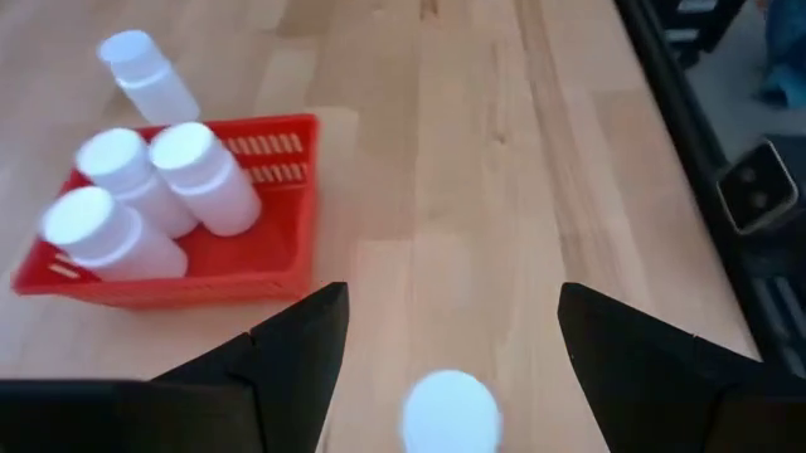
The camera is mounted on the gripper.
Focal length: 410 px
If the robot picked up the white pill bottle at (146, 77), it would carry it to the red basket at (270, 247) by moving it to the right in the frame.
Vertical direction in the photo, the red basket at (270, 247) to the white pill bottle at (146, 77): up.
